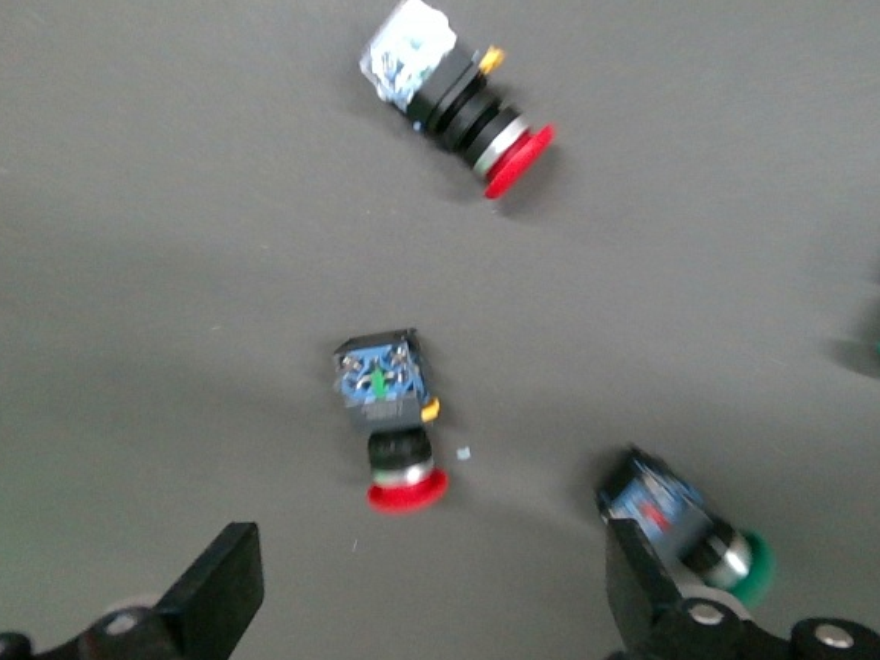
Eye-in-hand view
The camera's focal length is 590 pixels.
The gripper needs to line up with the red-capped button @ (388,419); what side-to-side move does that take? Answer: Around 1.1 inches to the left.
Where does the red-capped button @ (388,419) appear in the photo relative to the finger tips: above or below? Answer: In the photo, the red-capped button @ (388,419) is above the finger tips.
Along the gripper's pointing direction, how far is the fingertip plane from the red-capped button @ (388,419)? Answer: About 3.9 inches, forward only.
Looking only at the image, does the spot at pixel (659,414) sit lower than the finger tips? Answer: No.
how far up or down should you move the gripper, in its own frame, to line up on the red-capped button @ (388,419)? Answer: 0.6 inches up.
